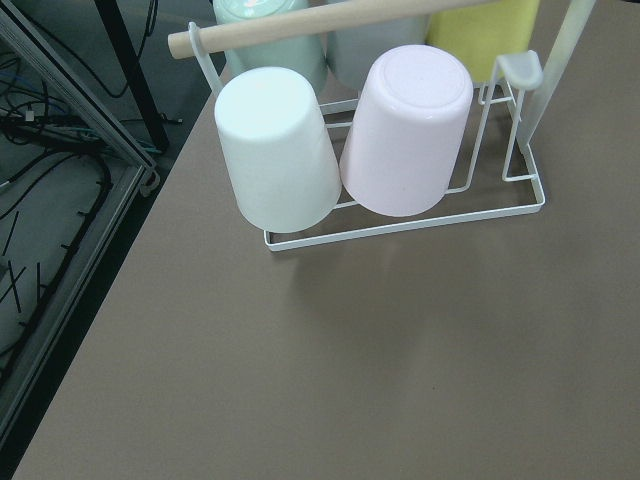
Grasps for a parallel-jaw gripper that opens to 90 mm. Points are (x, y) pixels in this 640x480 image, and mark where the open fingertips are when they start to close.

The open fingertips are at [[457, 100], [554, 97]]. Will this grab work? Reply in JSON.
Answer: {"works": false, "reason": "blocked"}

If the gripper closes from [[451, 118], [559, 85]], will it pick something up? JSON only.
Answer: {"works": false, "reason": "blocked"}

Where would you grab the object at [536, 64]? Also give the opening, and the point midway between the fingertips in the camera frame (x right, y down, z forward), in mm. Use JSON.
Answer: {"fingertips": [[474, 104], [538, 100]], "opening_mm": 36, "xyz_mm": [107, -81, 269]}

